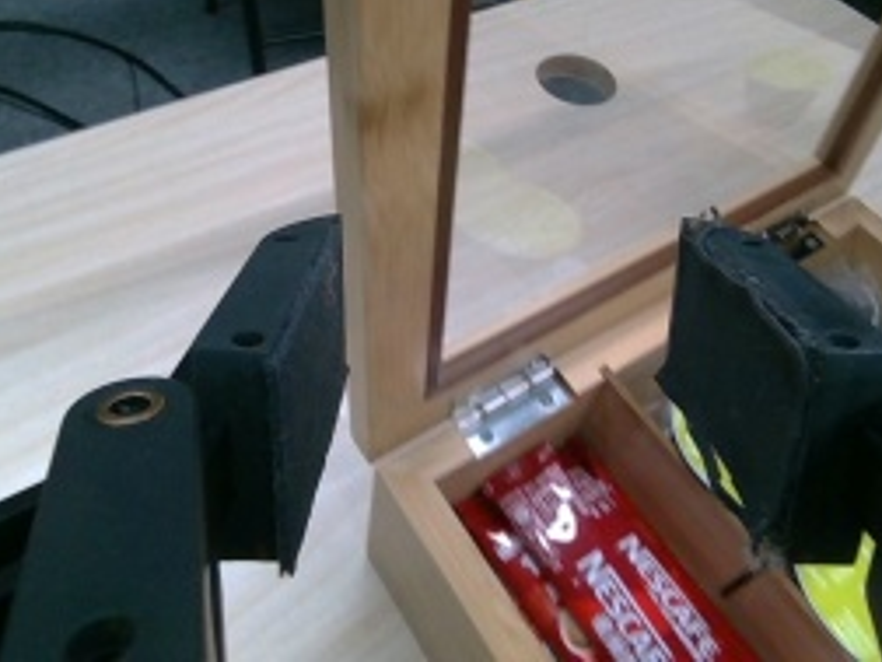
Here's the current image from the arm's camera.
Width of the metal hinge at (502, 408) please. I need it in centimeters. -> That'd be about 1.7 cm.
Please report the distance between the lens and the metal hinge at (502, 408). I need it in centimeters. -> 23.2 cm.
